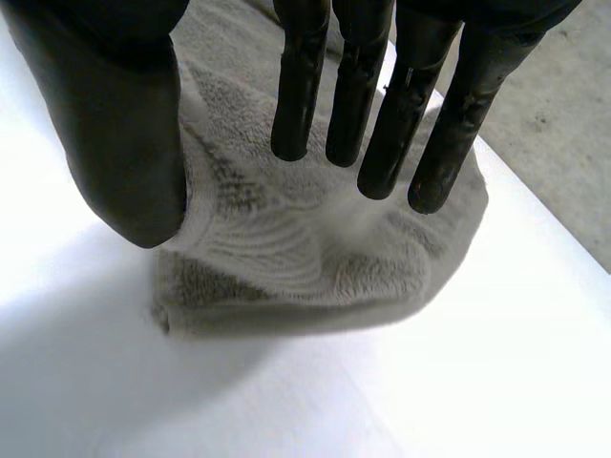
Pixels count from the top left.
Find which of pixel (380, 396) and pixel (53, 287) lies farther from the camera.
=> pixel (380, 396)
How far back from the lens is pixel (508, 125) in millimetres? Digits only.
=> 588
Along the viewing direction, how far away is pixel (532, 349) in millimetres? Digits only.
=> 282
Determine whether pixel (296, 377) or pixel (555, 96) is closer to the camera.
=> pixel (296, 377)
Along the viewing direction, how far away is pixel (377, 430) in millimetres? Digits only.
=> 168
How far is pixel (555, 96) to pixel (53, 287) in millimetres? Digits only.
=> 648
I need the actual distance from pixel (380, 396) to pixel (296, 377), not the on-screen one. (Unit: millimetres) Digits only.
=> 47
